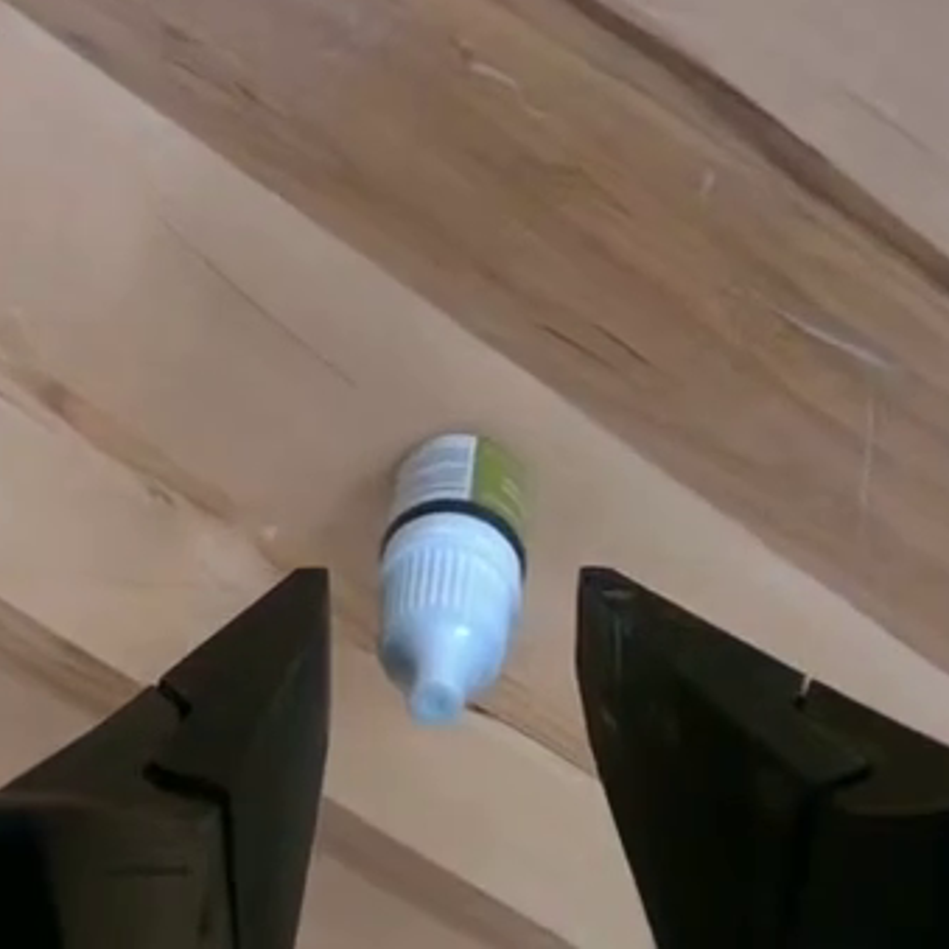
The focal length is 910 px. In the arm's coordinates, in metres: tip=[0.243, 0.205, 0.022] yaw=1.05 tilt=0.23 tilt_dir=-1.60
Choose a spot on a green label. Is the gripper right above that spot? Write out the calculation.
Green label: pixel (502, 482)
Where the gripper would land: (456, 602)
Gap right in the picture ≈ 0.004 m
Gap up in the picture ≈ 0.003 m
Picture right, in the arm's axes = (cos(yaw), sin(yaw)) = (cos(1.05), sin(1.05)) = (0.498, 0.867)
Picture up, in the arm's axes = (-sin(yaw), cos(yaw)) = (-0.867, 0.498)
Move = gap right * picture right + gap up * picture up = 0.004 * (0.498, 0.867) + 0.003 * (-0.867, 0.498) = (-0.001, 0.005) m
New position = tip + move = (0.243, 0.205) + (-0.001, 0.005) = (0.242, 0.210) m
Length of the move = sqrt((-0.001)^2 + 0.005^2) = 0.005 m
Lined up (within 0.02 m)? 0.005 < 0.02, so yes
